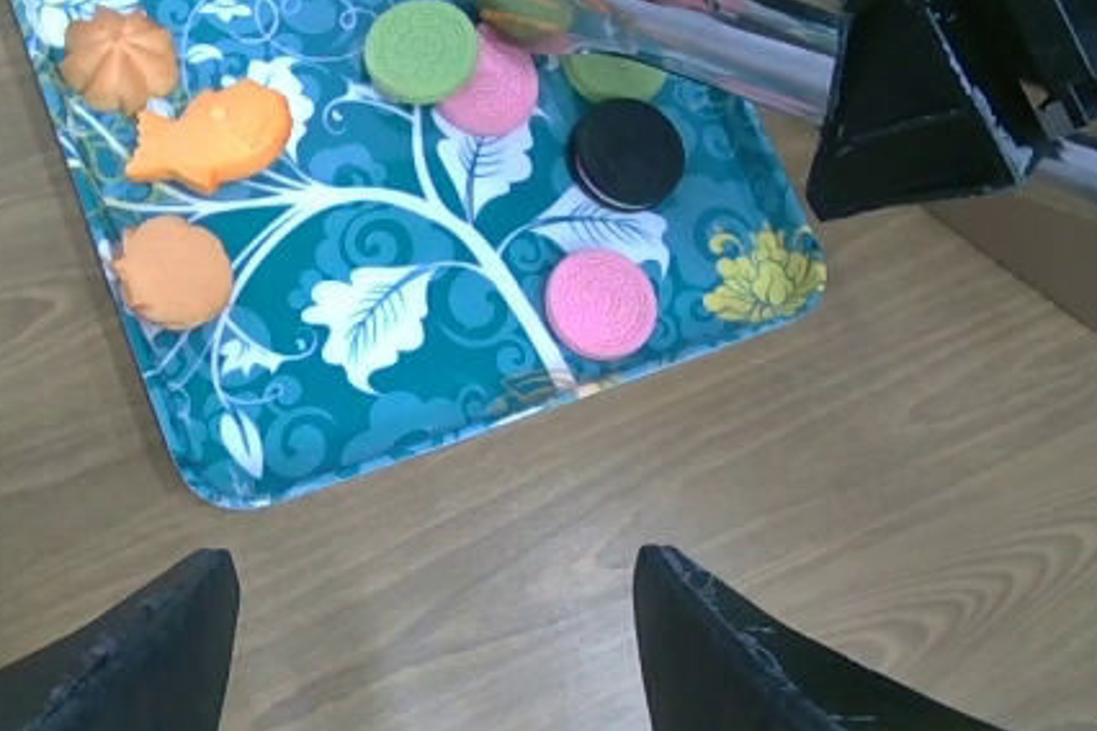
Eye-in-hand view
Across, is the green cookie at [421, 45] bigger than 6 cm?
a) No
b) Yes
a
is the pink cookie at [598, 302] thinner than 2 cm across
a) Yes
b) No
b
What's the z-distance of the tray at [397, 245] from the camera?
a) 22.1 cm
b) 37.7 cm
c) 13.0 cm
b
